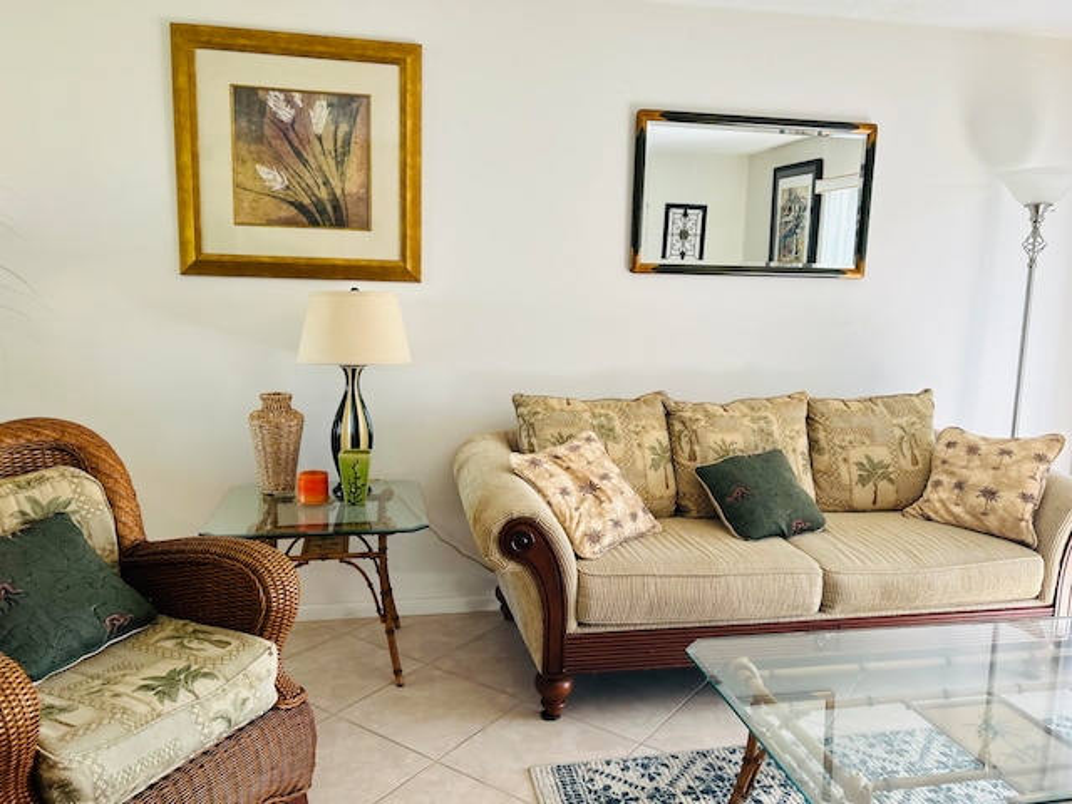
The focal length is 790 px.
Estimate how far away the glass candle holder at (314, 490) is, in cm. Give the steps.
Edges: (312, 469), (312, 506)
Physical size ≈ 11.8 cm
Size in pixels = 506 - 469 = 37 px
Distance = focal length × physical size / size in pixels = 790 × 11.8 / 37 = 251.9 cm
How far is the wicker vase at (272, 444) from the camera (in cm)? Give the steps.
Edges: (277, 391), (277, 497)
Physical size ≈ 34.8 cm
Size in pixels = 497 - 391 = 106 px
Distance = focal length × physical size / size in pixels = 790 × 34.8 / 106 = 259.4 cm
